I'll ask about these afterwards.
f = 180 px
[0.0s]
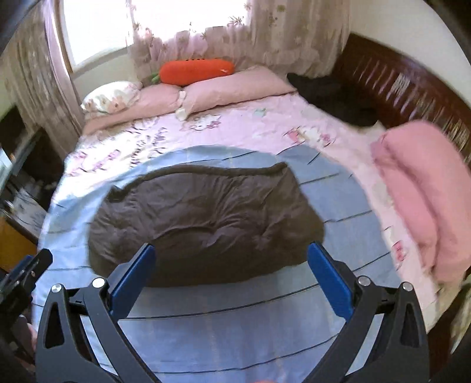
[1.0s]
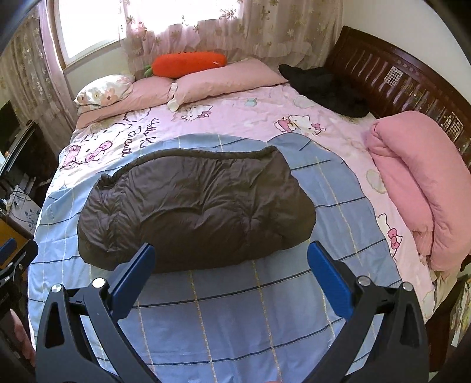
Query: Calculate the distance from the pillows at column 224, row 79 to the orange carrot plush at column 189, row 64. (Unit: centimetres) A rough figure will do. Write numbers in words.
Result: Thirty-one centimetres.
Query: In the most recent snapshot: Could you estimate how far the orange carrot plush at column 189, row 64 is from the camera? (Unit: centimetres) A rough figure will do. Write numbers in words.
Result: Ninety-one centimetres.
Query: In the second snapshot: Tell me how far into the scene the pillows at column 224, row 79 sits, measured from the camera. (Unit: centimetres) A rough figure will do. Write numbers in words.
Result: Eighty-six centimetres.
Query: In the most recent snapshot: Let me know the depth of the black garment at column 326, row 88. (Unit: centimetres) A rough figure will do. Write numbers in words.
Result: Seventy-seven centimetres.
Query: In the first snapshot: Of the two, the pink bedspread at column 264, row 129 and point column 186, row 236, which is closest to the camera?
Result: Point column 186, row 236.
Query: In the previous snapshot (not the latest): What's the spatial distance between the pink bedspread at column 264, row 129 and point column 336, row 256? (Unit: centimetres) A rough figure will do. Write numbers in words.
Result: Fifty-nine centimetres.
